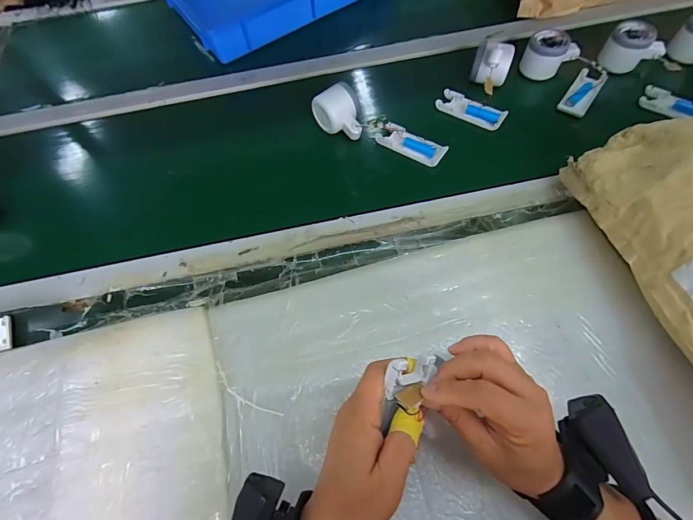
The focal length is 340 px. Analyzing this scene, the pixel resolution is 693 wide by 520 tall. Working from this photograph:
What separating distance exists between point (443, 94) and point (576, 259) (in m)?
0.322

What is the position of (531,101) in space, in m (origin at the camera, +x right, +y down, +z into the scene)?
(0.303, -0.258, 0.559)

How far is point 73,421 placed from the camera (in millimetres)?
358

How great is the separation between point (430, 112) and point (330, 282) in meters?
0.323

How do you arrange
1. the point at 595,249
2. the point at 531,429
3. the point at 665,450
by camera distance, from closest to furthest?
the point at 531,429
the point at 665,450
the point at 595,249

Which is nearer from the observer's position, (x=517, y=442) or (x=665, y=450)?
(x=517, y=442)

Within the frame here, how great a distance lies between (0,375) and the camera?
38.9 centimetres

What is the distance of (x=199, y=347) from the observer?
38.8 cm

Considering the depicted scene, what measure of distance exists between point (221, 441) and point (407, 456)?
0.211 metres

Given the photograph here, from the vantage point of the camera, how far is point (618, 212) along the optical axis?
14.43 inches

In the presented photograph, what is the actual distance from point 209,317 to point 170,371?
6.8 centimetres

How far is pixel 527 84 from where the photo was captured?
0.578 m

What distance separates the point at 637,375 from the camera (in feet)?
1.172

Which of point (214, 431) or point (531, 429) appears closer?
point (531, 429)

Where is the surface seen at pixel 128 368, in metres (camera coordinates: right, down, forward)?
(-0.241, 0.121, 0.379)

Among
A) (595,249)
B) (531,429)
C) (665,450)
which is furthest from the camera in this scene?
(595,249)

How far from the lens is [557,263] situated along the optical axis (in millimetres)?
408

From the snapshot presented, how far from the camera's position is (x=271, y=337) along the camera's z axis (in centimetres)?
39.6

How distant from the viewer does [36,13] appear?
744 mm

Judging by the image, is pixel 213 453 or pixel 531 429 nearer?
pixel 531 429

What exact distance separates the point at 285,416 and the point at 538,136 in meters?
0.523

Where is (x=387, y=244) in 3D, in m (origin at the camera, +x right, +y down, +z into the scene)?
(0.053, -0.020, 0.441)

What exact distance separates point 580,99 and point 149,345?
27.05 inches
